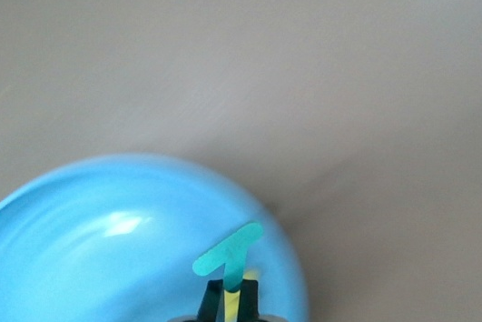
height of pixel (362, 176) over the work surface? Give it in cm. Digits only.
0

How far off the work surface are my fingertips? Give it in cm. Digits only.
6

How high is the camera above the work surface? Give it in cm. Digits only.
22

